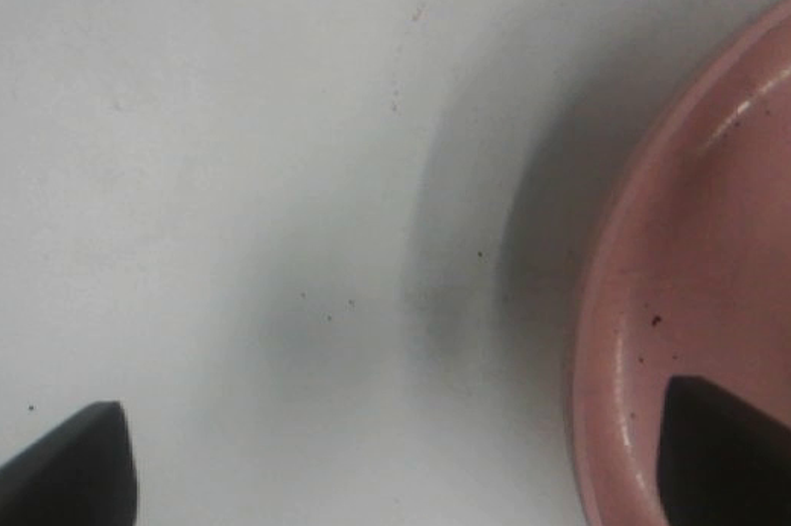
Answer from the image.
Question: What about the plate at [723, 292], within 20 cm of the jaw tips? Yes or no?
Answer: Yes.

